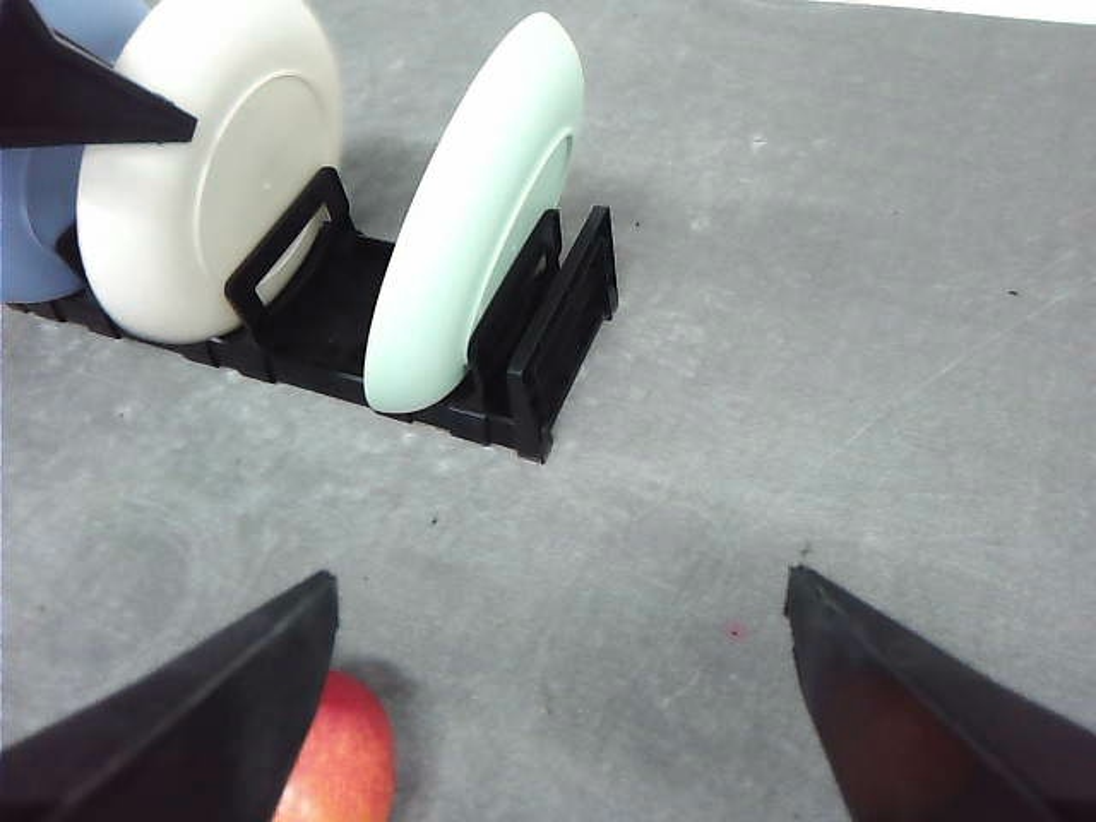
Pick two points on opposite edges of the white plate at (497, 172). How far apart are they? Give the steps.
Actual span ≈ 18.3 cm
Edges: (385, 412), (565, 32)
Apparent span = √((565 − 385)² + (412 − 32)²) = 420 px
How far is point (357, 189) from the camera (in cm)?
56.8
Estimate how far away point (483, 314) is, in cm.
37.7
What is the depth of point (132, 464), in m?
0.45
